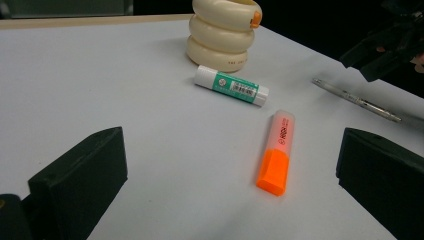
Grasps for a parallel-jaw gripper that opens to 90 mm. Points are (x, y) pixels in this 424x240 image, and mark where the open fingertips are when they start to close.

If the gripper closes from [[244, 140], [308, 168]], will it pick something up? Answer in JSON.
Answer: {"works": true}

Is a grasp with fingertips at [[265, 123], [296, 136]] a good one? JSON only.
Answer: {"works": true}

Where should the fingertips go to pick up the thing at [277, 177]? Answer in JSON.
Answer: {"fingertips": [[256, 138], [298, 156]]}

